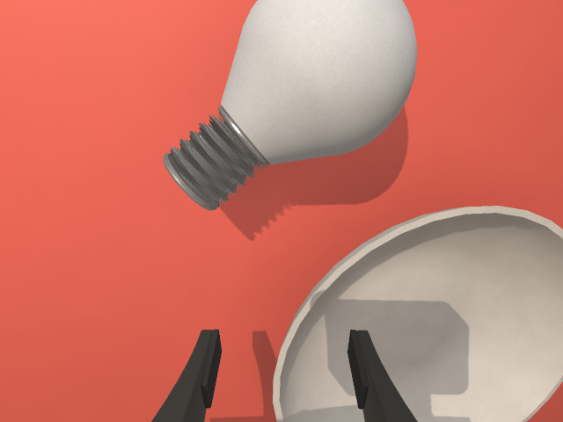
i need the depth for the bowl at <435, 320>
=> 19.2 cm.
So how far away from us is the bulb at <301, 90> in this picture?
=> Roughly 8.7 cm from the viewpoint.
What depth does the camera see the surface at <171, 199> at?
=> The surface at <171, 199> sits about 14.3 cm away.
Looking at this photo, what's the depth of the surface at <425, 133>?
=> Estimated at 15.4 cm.
Which is nearer in depth, the surface at <181, 162> or the surface at <181, 192>?
=> That would be the surface at <181, 162>.
